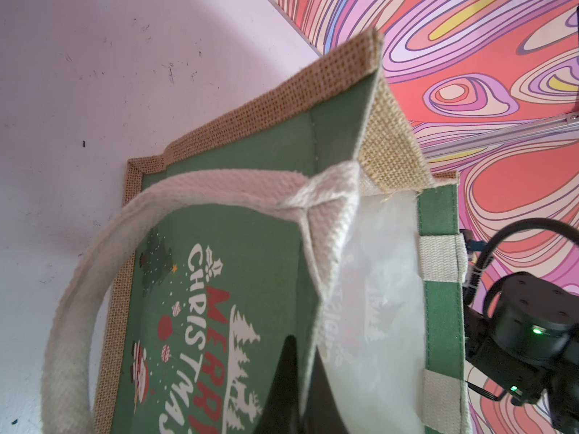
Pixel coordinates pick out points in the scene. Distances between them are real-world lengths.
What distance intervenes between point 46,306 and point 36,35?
8.07 inches

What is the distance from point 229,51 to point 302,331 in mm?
375

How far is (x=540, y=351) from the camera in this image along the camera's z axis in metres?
0.231

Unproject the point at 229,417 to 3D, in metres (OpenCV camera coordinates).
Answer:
(-0.026, 0.084, 0.110)

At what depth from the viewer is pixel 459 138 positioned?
0.760 m

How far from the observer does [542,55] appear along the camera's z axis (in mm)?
489

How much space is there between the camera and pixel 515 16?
0.438m

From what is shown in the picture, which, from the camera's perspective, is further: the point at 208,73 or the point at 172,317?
the point at 208,73

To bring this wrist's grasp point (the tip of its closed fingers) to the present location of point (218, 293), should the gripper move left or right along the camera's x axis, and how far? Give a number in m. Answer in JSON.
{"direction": "left", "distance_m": 0.038}

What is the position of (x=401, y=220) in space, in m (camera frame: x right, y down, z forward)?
(0.101, 0.003, 0.216)

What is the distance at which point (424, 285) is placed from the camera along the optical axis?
0.758 ft

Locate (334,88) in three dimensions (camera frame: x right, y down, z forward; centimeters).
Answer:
(1.4, -3.8, 7.6)

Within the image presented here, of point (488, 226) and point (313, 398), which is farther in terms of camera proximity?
point (488, 226)

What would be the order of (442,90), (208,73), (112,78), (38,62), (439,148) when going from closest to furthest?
(38,62) → (112,78) → (208,73) → (442,90) → (439,148)

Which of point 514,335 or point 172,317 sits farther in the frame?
point 514,335

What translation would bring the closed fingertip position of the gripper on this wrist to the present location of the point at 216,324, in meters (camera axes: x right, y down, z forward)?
(-0.039, 0.001, 0.027)

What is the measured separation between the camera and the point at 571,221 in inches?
23.33

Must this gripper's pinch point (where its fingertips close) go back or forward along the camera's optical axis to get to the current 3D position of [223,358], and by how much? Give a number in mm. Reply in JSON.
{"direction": "forward", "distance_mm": 21}

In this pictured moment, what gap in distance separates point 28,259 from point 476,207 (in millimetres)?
964

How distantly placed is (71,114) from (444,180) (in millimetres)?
321

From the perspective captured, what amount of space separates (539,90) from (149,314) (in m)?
0.877

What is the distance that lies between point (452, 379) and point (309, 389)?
0.746 ft

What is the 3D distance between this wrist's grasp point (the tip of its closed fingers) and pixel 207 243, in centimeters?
6.9

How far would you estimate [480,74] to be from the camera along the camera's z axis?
54.8 centimetres

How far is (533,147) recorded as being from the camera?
2.181ft

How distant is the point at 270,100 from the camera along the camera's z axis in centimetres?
9.5

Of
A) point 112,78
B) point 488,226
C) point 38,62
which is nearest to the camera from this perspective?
point 38,62
